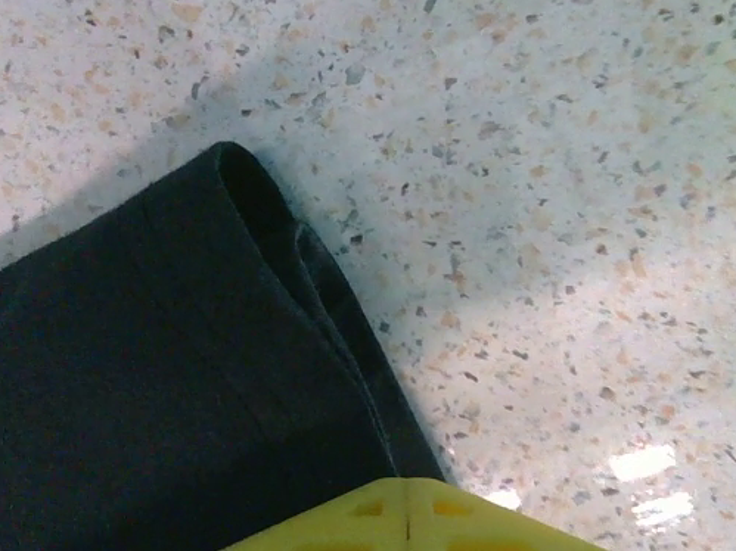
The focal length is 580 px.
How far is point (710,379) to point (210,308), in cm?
10.6
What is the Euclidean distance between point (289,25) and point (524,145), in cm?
5.3
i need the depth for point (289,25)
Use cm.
11.9
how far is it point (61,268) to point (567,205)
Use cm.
10.1
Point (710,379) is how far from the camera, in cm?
12.1
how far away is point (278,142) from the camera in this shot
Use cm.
12.3
